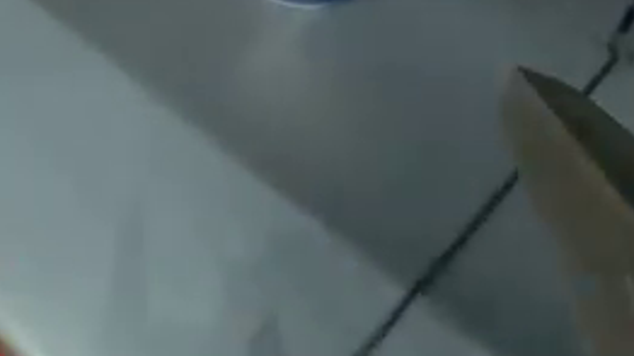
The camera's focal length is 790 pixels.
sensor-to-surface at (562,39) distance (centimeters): 41
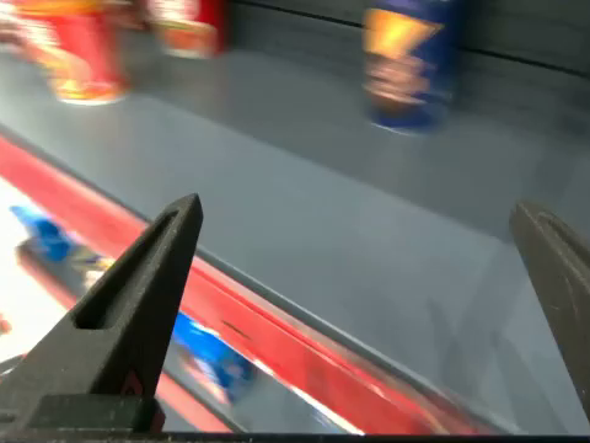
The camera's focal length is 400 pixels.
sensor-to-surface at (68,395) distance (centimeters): 7
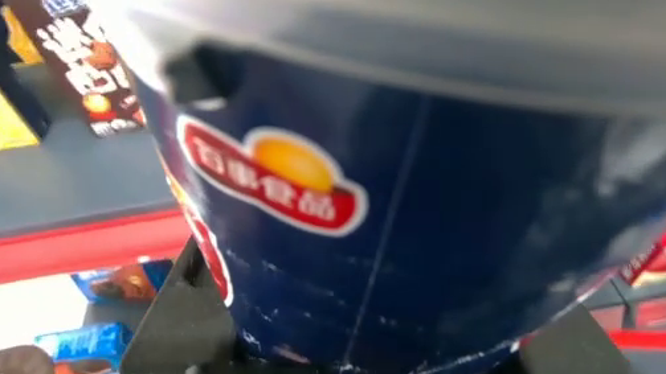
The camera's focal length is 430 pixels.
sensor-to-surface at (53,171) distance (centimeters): 39
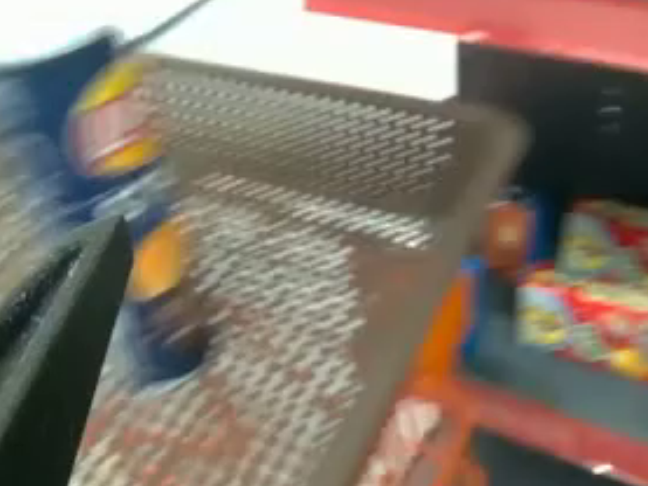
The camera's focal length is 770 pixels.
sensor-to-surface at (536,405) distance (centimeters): 70
